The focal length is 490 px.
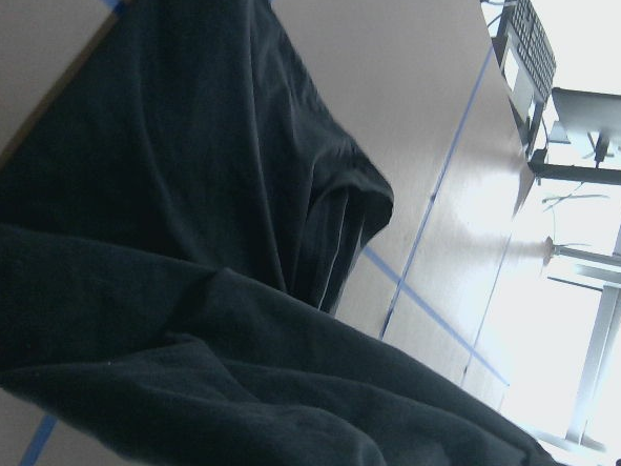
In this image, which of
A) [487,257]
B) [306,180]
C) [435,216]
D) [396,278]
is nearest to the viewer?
[306,180]

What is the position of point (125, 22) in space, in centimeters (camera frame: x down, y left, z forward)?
(-12.9, 11.3, 30.0)

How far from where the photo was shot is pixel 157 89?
1.065ft

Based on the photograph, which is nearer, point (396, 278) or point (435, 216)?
point (396, 278)

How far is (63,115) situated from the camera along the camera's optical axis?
0.918ft

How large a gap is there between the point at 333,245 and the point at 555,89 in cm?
70.7

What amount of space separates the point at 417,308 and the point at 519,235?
1.607 ft

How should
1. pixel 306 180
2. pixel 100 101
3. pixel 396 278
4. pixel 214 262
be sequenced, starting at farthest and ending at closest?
pixel 396 278 → pixel 306 180 → pixel 214 262 → pixel 100 101

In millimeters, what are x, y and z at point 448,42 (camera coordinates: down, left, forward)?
(-252, -182, 644)

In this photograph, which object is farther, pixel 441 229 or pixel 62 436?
pixel 441 229

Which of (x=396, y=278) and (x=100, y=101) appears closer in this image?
(x=100, y=101)

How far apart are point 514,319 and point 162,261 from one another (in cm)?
109.2

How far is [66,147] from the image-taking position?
11.18 inches

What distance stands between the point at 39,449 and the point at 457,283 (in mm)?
686

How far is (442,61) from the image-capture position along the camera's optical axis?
64.4cm

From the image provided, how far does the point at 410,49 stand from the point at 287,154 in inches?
9.63

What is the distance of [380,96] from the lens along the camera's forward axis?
0.544m

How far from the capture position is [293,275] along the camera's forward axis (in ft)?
1.503

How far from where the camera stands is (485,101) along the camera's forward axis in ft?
2.585

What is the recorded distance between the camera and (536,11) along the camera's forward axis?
1141 mm

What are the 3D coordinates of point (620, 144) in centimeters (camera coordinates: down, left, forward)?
(-19.6, -68.6, 107.0)

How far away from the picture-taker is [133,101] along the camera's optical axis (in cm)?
31.3

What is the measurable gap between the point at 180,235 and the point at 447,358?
2.173 ft
